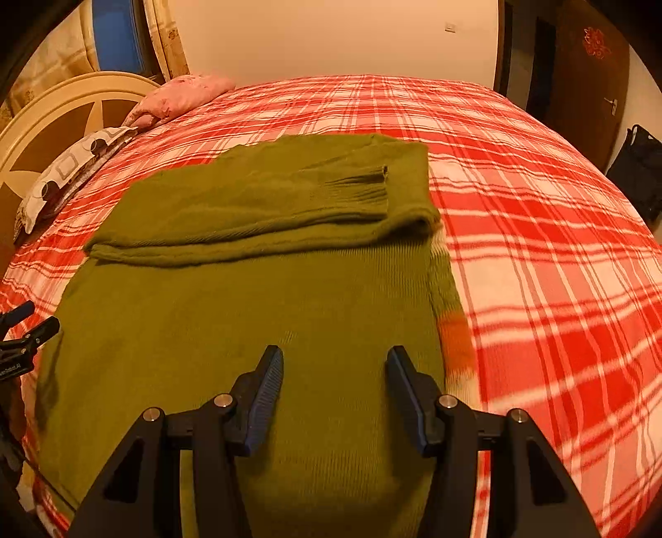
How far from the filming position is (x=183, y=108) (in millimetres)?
757

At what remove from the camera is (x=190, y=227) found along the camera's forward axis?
0.21m

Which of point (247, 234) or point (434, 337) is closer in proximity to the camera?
point (434, 337)

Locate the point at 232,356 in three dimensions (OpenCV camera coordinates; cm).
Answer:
(-5.8, 4.1, 13.4)

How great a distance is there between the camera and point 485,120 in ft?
1.33

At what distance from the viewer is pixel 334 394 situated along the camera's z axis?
0.12 metres

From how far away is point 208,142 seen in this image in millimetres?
395

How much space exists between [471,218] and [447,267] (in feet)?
0.25

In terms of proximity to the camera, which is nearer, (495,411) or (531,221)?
(495,411)

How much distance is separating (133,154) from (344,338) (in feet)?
2.64

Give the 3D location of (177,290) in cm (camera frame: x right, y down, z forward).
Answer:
(-12.0, 0.4, 17.0)

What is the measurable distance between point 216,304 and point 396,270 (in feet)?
0.40

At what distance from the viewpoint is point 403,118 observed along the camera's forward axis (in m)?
0.36

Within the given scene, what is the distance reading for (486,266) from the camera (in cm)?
16.2

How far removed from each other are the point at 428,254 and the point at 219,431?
15.8cm

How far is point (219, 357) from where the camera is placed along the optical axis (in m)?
0.13

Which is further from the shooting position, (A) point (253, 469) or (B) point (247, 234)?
(B) point (247, 234)

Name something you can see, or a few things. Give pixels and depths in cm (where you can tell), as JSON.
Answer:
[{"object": "red plaid bed", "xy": [558, 257]}, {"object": "olive green knitted sweater", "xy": [256, 331], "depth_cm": 14.3}]
